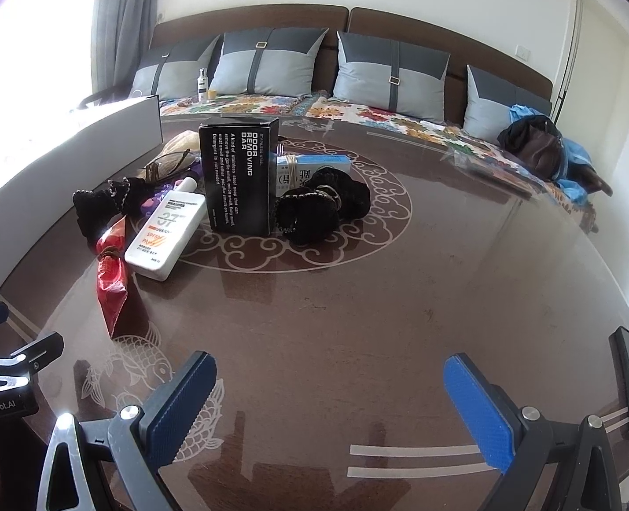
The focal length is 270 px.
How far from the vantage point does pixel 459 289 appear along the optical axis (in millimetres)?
215

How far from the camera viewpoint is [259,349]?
0.163 metres

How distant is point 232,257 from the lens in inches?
8.71

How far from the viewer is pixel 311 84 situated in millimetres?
1181

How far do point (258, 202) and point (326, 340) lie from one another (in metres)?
0.124

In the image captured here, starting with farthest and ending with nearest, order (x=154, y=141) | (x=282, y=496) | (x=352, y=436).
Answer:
1. (x=154, y=141)
2. (x=352, y=436)
3. (x=282, y=496)

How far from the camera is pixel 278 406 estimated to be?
0.136 meters

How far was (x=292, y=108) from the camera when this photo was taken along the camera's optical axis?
3.059 feet

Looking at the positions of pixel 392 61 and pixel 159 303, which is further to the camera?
pixel 392 61

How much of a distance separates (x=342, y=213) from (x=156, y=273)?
0.586 ft

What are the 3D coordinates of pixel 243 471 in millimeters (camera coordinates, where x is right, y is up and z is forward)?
(-39, -111, 105)

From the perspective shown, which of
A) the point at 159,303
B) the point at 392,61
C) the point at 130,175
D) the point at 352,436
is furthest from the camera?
the point at 392,61

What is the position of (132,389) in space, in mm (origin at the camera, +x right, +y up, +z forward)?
(-118, -82, 128)

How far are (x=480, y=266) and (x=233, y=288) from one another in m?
0.237

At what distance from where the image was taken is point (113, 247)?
18.6 cm

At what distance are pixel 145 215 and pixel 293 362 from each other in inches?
8.38

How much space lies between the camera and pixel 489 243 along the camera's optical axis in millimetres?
278

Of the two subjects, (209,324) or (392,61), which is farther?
(392,61)

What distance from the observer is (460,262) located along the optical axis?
0.244 m

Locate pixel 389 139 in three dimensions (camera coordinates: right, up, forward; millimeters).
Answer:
(156, 248, 523)

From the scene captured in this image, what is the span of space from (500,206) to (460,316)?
28.6 centimetres

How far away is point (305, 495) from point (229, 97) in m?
1.404

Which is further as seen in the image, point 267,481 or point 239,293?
point 239,293
